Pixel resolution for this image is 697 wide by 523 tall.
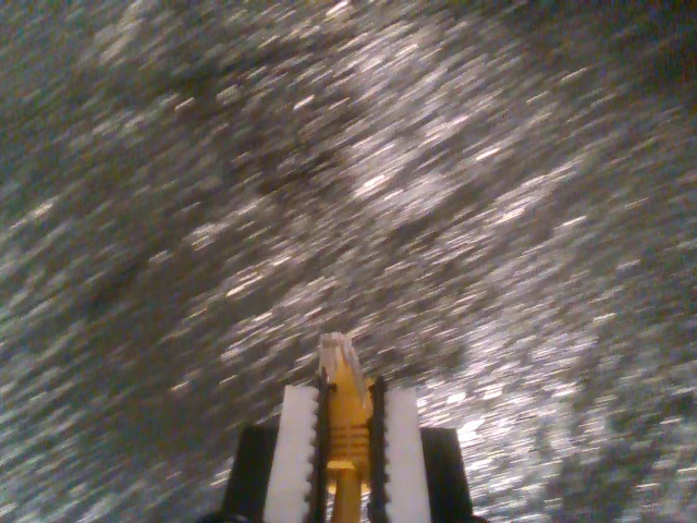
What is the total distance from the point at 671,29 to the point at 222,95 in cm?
13.4

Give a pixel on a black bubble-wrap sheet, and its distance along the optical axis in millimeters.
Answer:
[219, 218], 204 millimeters

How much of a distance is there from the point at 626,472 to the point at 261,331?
5.35 inches

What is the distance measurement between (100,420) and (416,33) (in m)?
0.156

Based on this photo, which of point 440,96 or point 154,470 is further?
point 154,470

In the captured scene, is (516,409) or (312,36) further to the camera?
(516,409)

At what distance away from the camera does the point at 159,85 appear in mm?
193

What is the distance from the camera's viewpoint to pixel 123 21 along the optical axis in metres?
0.189

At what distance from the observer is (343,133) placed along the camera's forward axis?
19.9 cm

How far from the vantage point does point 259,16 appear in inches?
7.44

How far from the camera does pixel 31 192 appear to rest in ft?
0.650

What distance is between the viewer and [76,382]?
8.40 inches

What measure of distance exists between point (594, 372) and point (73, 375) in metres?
0.170

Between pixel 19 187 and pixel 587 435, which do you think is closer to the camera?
pixel 19 187

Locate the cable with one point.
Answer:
[345, 406]

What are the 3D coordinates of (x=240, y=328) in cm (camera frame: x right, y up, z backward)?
(-3.7, -2.2, -21.3)

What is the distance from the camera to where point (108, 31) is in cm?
18.9

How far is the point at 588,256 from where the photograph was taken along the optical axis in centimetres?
21.4

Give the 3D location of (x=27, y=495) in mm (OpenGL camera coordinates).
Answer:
(-109, -78, -221)
